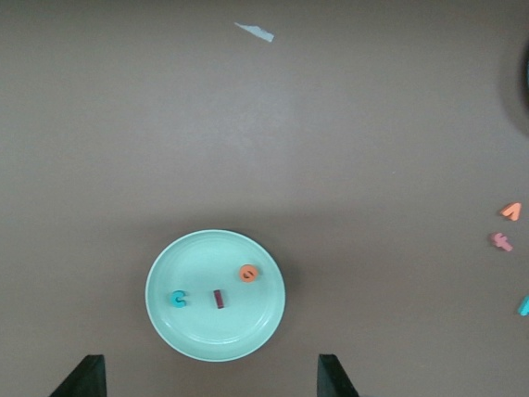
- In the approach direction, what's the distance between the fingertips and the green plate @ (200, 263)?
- 35.6 centimeters
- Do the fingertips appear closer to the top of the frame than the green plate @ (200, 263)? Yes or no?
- no
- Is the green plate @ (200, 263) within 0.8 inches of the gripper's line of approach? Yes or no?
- no
